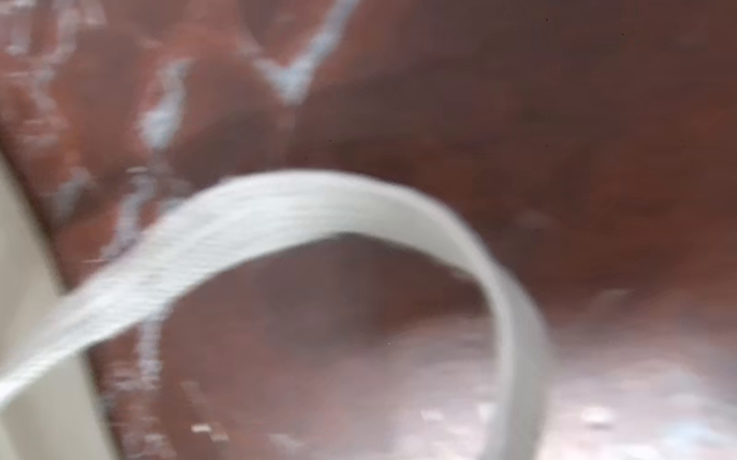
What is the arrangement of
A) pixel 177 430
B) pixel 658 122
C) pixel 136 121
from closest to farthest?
pixel 658 122 → pixel 136 121 → pixel 177 430

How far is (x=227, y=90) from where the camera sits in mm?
110

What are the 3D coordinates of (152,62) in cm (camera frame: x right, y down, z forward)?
(-4.1, -3.0, 11.3)

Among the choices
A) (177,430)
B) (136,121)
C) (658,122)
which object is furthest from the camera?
(177,430)

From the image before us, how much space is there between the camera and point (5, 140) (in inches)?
5.24

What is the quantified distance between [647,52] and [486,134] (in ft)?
0.068

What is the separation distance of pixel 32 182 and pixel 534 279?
10.9cm

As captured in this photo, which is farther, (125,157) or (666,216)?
(125,157)

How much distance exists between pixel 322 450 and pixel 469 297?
0.047m

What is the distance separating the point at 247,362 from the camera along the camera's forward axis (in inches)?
5.08

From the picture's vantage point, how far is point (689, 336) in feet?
0.324

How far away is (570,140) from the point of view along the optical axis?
0.312 feet

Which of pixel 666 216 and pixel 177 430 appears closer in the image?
pixel 666 216

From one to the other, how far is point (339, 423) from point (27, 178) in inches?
3.51

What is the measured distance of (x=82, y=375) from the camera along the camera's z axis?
14.4 cm

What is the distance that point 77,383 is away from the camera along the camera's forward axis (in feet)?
0.466

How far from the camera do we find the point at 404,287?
11.1cm

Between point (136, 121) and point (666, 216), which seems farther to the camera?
point (136, 121)

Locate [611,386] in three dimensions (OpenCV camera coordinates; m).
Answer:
(0.035, 0.022, 0.105)

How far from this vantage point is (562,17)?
0.090 meters

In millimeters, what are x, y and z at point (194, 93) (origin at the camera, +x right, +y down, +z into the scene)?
(-33, -24, 112)
